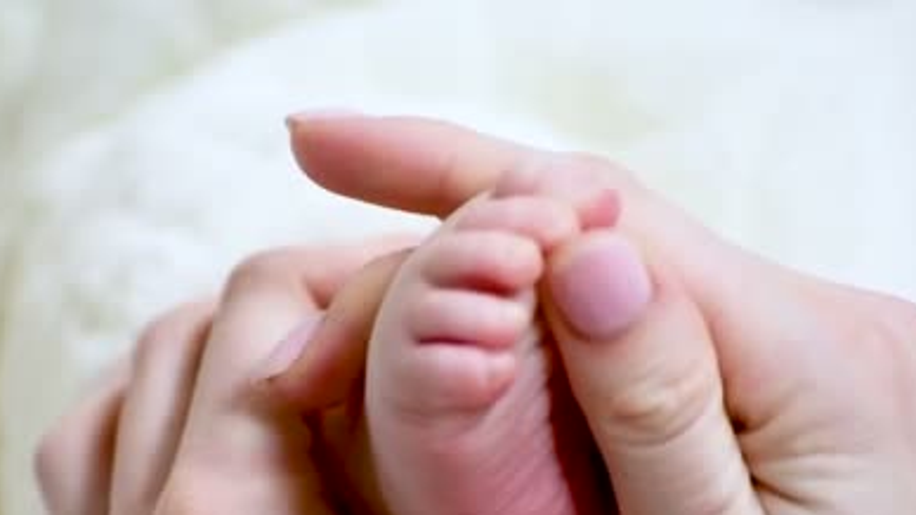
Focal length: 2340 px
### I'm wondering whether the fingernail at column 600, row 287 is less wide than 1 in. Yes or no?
Yes

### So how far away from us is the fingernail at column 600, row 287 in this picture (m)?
0.35

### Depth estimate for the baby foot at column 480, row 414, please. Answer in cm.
35

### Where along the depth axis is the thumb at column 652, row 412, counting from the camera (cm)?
36

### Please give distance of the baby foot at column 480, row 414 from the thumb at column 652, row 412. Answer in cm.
3

